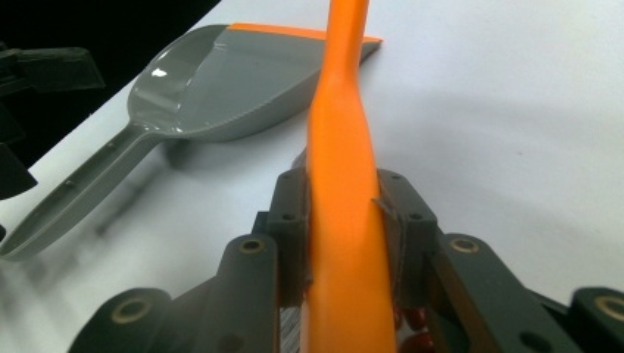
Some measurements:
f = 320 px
<question>Find the real distance, not the image one, between the spot at pixel (159, 250) and the brush near (339, 169).
A: 230 millimeters
B: 150 millimeters</question>
<answer>B</answer>
<question>Quick sanity check: the spot at pixel (72, 144) more than 200 millimeters out from the camera?
A: Yes
B: No</question>
<answer>A</answer>
<question>Compute the norm of the vector from the spot at pixel (577, 156) to the spot at pixel (250, 84).
A: 395 millimeters
B: 210 millimeters
C: 745 millimeters
D: 111 millimeters</question>
<answer>B</answer>
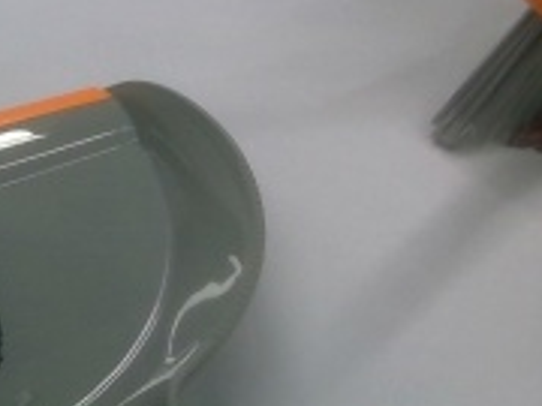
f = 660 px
<question>Find the real distance, not the image one, between the empty dustpan near (76, 266) and the spot at pixel (510, 85).
A: 181 millimeters
B: 70 millimeters
C: 112 millimeters
D: 292 millimeters</question>
<answer>A</answer>
<question>Quick sanity check: the empty dustpan near (76, 266) more than 88 millimeters out from the camera?
A: No
B: Yes</question>
<answer>B</answer>
<question>Compute the norm of the vector from the spot at pixel (19, 91) to the spot at pixel (326, 40).
A: 272 millimeters
B: 84 millimeters
C: 151 millimeters</question>
<answer>C</answer>
